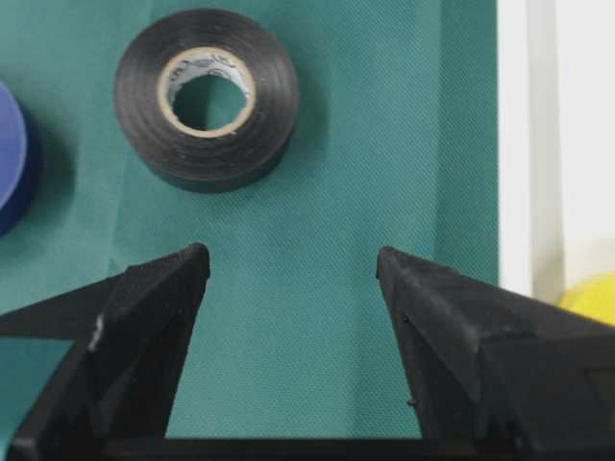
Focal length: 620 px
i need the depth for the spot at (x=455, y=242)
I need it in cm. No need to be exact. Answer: It's 25 centimetres away.
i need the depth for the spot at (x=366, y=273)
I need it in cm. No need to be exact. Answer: It's 25 centimetres away.
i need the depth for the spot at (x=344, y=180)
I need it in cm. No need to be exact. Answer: It's 25 centimetres away.
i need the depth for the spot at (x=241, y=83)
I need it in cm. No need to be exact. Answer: It's 25 centimetres away.
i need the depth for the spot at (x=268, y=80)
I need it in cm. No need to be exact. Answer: It's 24 centimetres away.
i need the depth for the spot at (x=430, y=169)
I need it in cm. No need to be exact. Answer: It's 26 centimetres away.
